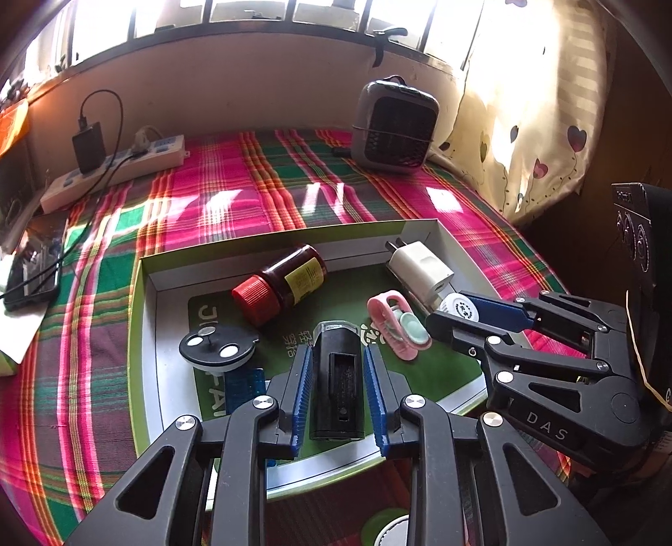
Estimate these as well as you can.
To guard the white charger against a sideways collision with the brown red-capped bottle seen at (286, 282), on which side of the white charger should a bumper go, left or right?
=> left
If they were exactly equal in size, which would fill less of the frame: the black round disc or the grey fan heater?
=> the grey fan heater
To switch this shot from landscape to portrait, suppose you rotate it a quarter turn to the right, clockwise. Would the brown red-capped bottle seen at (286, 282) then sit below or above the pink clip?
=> above
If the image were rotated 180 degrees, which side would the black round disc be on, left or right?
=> right
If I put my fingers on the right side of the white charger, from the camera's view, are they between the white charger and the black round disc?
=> no
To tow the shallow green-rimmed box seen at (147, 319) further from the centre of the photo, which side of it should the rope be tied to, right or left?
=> left
